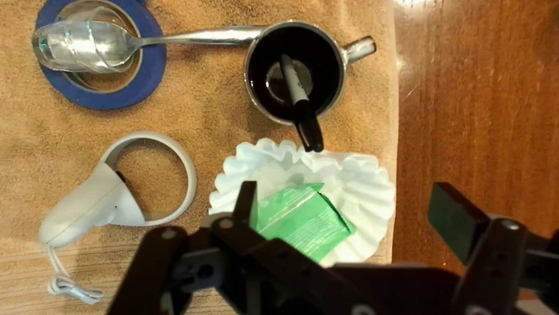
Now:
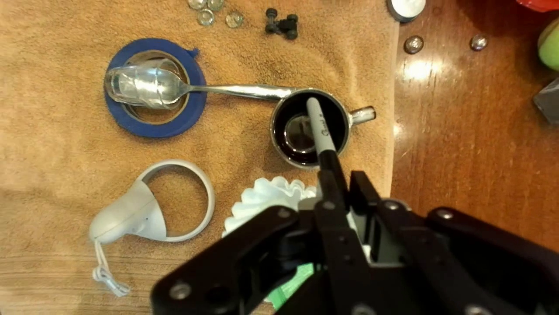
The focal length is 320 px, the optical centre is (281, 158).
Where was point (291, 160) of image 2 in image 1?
[276, 117]
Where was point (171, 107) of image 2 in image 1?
[122, 69]
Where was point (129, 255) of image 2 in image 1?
[111, 244]
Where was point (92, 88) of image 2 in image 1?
[26, 57]
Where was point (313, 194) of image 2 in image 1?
[307, 154]
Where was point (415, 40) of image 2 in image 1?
out of view
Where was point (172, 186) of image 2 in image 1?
[145, 163]
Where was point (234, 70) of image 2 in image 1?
[194, 13]
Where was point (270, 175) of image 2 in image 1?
[256, 136]
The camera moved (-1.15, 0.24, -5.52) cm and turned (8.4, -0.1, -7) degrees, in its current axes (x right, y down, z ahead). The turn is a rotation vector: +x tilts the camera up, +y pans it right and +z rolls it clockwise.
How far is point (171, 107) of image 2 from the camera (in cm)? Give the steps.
In image 1: (122, 69)
Lens distortion: small
With the camera's turn undone = (122, 69) rotated by (-8.4, 0.1, 7) degrees = (137, 100)
Parallax in x = 137 - 171 = -34 px
Pixels from centre = 137 - 281 = -144 px
Depth = (focal length * move right - pixels from centre * move ahead) / parallax = (320 * (-1.15) - (-144) * (-5.52)) / (-34) = (-368 - 794.88) / (-34) = -1162.88 / (-34) = 34.2 cm
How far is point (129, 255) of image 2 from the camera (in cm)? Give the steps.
In image 1: (111, 244)
Lens distortion: small
With the camera's turn undone = (111, 244) rotated by (-8.4, 0.1, 7) degrees = (91, 274)
Parallax in x = 91 - 129 = -38 px
Pixels from centre = 91 - 281 = -190 px
Depth = (focal length * move right - pixels from centre * move ahead) / parallax = (320 * (-1.15) - (-190) * (-5.52)) / (-38) = (-368 - 1048.8) / (-38) = -1416.8 / (-38) = 37.3 cm
